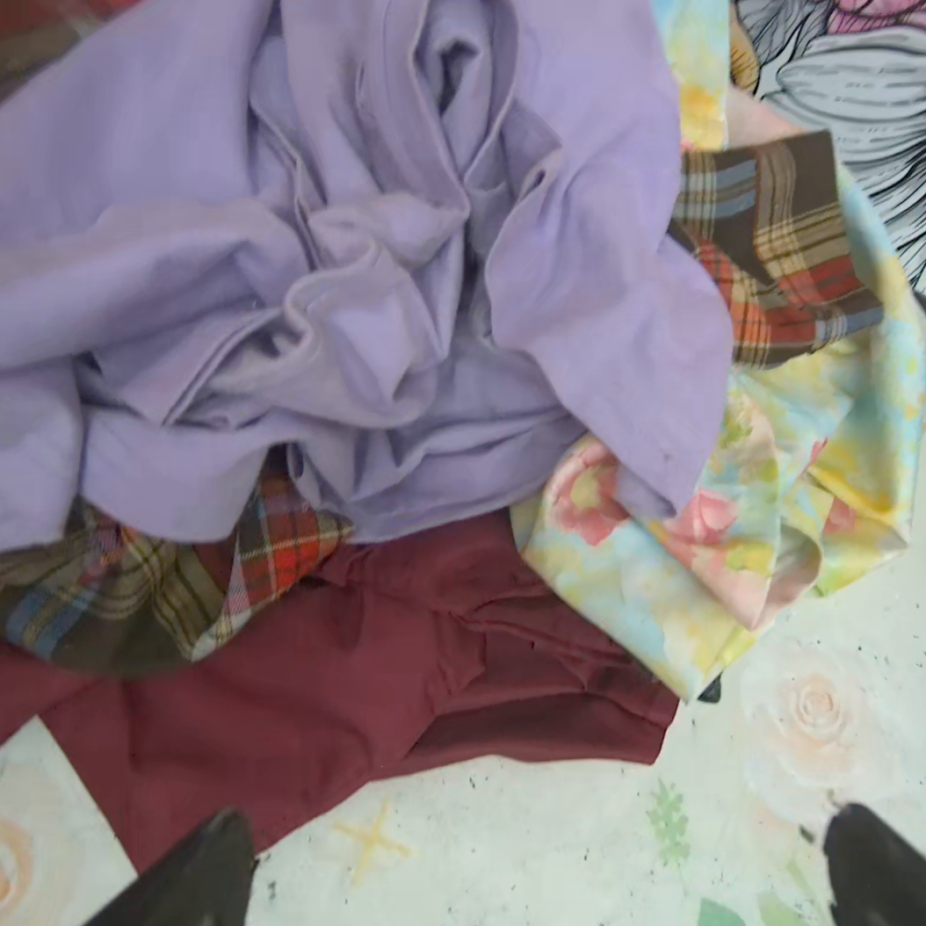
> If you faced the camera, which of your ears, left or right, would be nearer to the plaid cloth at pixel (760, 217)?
left
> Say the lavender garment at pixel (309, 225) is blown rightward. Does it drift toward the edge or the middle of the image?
the middle
